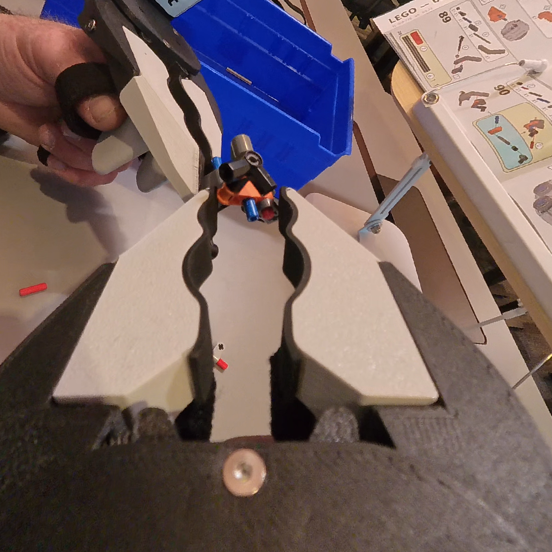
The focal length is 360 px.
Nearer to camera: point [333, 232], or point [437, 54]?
point [333, 232]

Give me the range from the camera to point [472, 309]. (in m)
0.512 metres

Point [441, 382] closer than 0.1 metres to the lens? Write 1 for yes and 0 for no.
1

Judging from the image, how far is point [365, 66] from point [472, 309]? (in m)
0.571 metres

